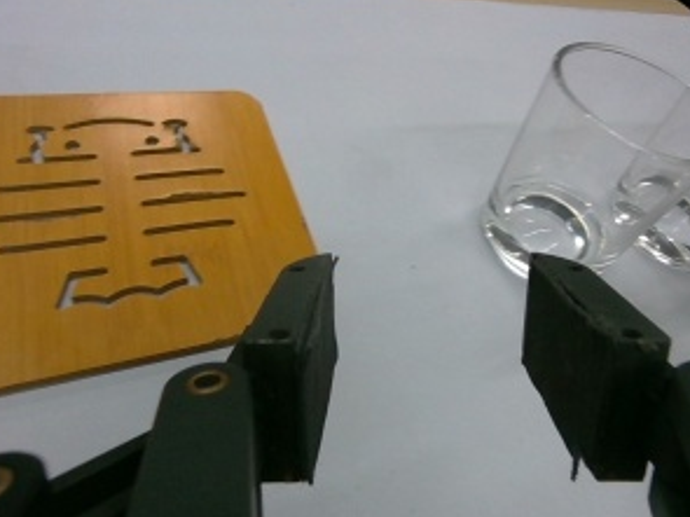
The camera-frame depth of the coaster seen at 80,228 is 0.200 m.
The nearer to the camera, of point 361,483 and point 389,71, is point 361,483.
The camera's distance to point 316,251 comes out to 0.212 m.
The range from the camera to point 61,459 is 0.152 m.
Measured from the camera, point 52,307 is 0.177 m away.
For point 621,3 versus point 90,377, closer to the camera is point 90,377.
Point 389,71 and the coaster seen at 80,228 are 0.203 m apart.
